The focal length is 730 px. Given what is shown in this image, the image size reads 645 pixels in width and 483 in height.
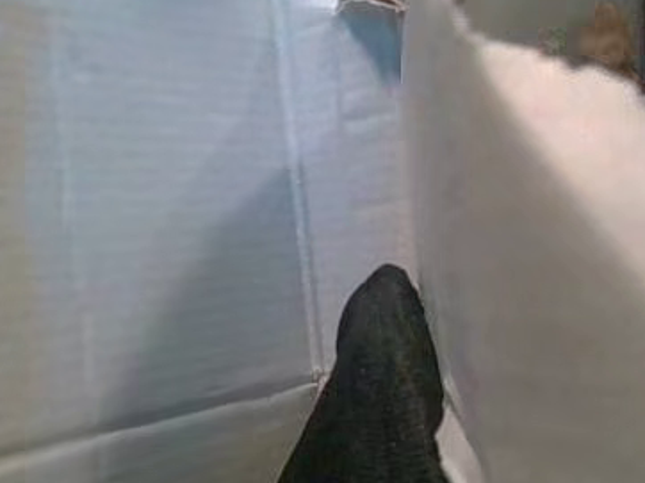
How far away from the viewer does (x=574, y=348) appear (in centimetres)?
6.8

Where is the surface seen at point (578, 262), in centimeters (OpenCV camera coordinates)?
(2.5, 0.2, 6.8)

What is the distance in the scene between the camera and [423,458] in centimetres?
6.9

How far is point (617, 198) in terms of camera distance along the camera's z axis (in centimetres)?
6.8

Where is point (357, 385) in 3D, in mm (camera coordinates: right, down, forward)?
(4, 15, 73)

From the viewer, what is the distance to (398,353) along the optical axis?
3.00 inches

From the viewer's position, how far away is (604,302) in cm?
6.5

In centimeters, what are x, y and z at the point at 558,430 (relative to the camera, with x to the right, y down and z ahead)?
(2.3, 1.9, 6.9)

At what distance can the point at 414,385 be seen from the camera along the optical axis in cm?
7.4

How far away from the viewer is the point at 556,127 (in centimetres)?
7.0

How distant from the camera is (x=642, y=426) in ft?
0.205

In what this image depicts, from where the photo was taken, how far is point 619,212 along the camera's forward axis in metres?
0.067

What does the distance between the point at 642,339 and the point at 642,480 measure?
0.013 meters
